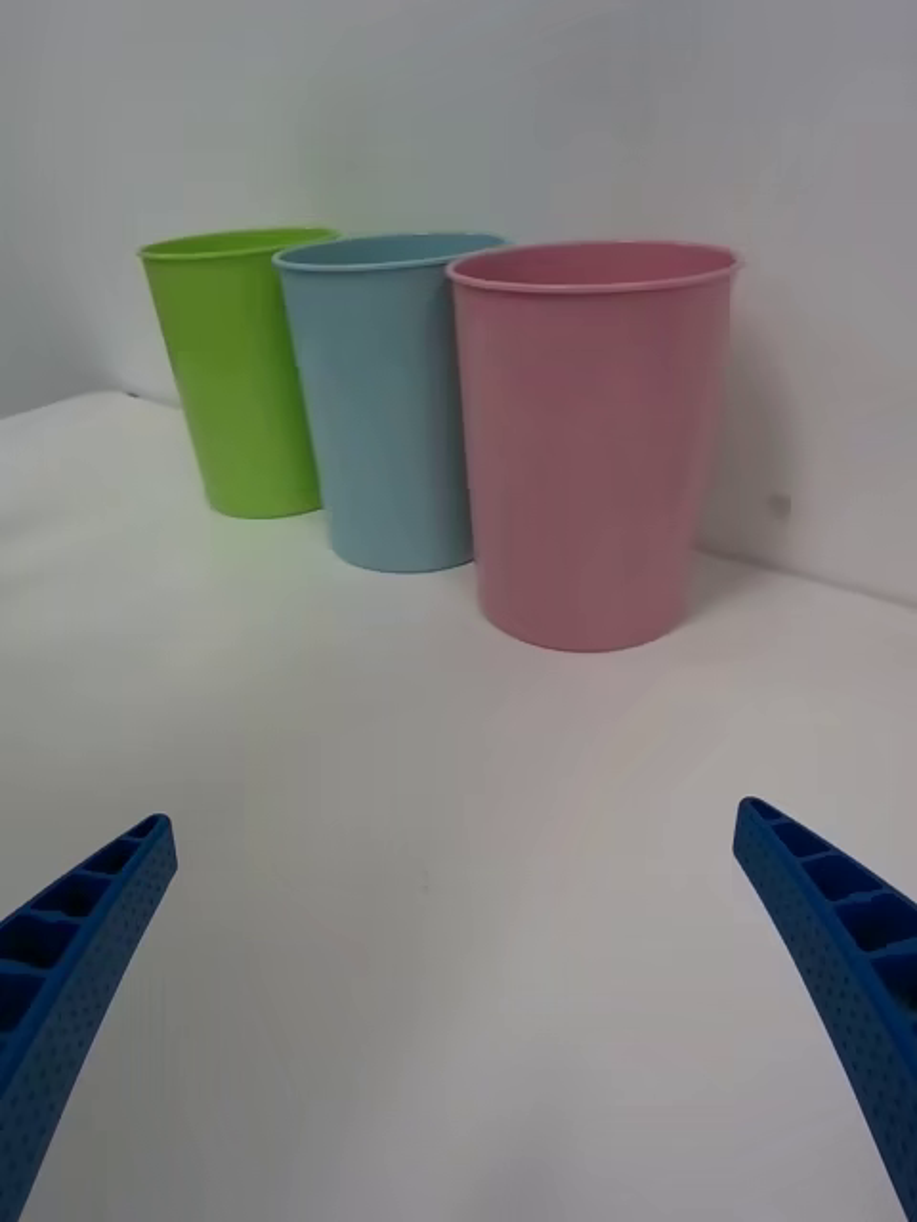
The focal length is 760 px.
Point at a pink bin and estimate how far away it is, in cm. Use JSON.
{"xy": [591, 409], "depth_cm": 39.6}
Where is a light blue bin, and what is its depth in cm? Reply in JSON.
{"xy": [373, 346], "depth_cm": 48.3}
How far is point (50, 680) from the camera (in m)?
0.491
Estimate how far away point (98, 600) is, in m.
0.574
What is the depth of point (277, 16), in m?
0.602
